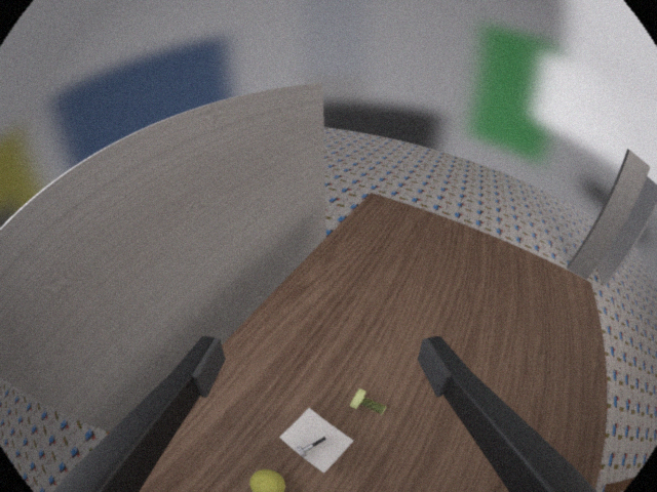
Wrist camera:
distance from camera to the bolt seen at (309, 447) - 10.1 in.
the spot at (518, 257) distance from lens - 25.2 in.
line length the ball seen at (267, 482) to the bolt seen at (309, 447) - 3.8 in.
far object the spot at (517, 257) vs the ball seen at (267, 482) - The spot at (517, 257).
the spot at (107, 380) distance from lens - 14.8 in.
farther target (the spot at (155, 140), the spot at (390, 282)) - The spot at (390, 282).
